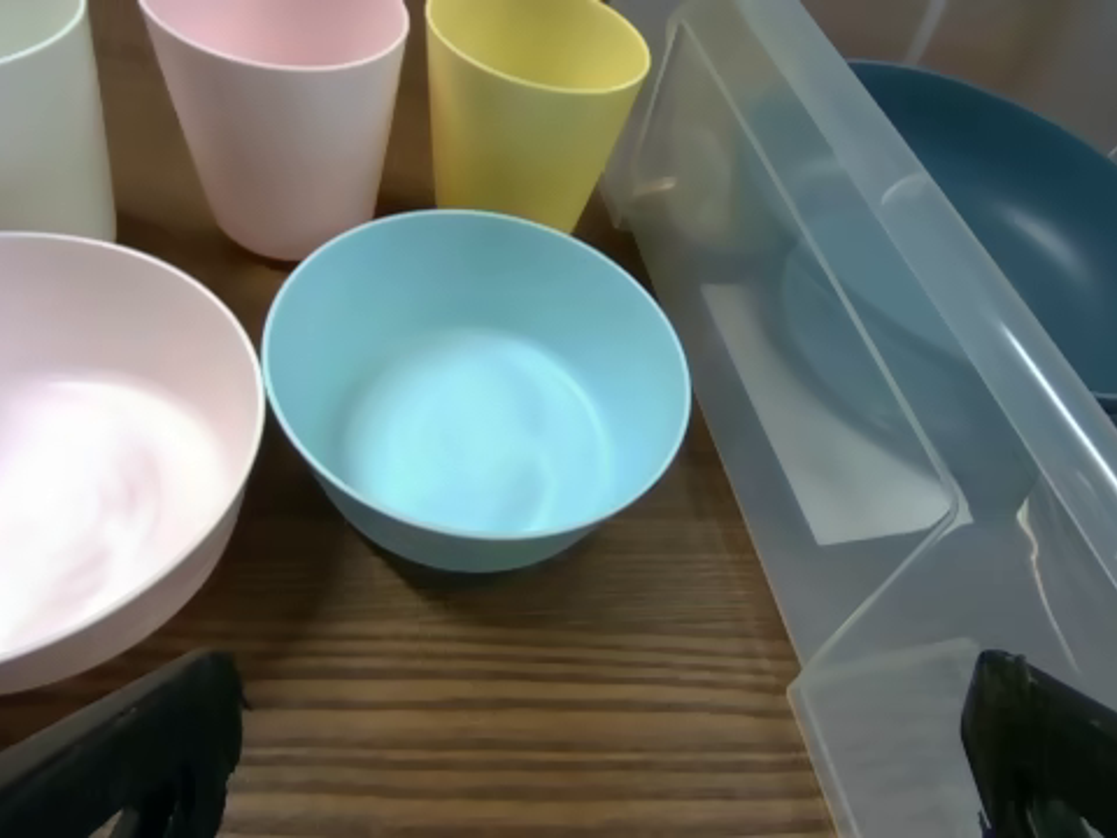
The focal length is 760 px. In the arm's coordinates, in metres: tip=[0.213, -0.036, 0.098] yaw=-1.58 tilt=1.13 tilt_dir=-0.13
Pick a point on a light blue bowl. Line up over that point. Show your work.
Light blue bowl: pixel (478, 368)
Spot straight below the gripper: (483, 835)
Error right in the picture ≈ -0.017 m
Error up in the picture ≈ 0.145 m
Picture right, in the arm's axes = (cos(yaw), sin(yaw)) = (cos(-1.58), sin(-1.58)) = (-0.009, -1.000)
Picture up, in the arm's axes = (-sin(yaw), cos(yaw)) = (1.000, -0.009)
Move = error right × picture right + error up × picture up = -0.017 × (-0.009, -1.000) + 0.145 × (1.000, -0.009) = (0.145, 0.016) m
Goal = tip + move = (0.213, -0.036) + (0.145, 0.016) = (0.358, -0.020) m
Distance to move = √(0.145² + 0.016²) = 0.146 m
Lined up to begin with (within 0.02 m)? 0.146 ≥ 0.02, so no
